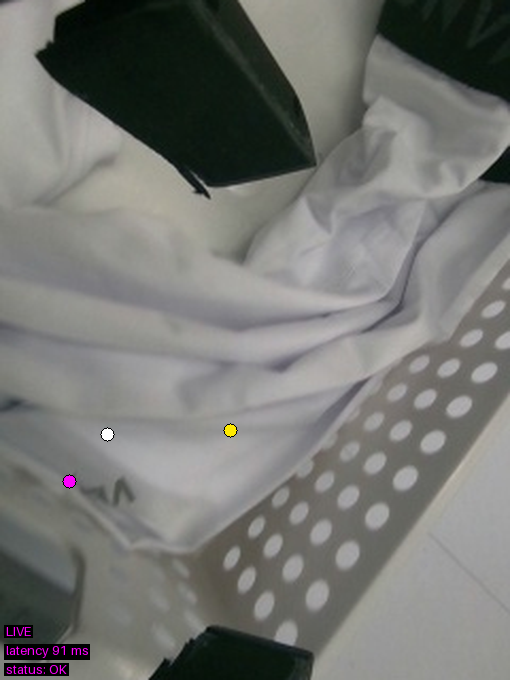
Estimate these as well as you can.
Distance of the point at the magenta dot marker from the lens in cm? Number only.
14.1
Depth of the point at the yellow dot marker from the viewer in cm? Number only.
15.5
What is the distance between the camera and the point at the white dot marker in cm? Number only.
14.1
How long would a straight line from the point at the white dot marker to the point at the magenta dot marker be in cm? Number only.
1.9
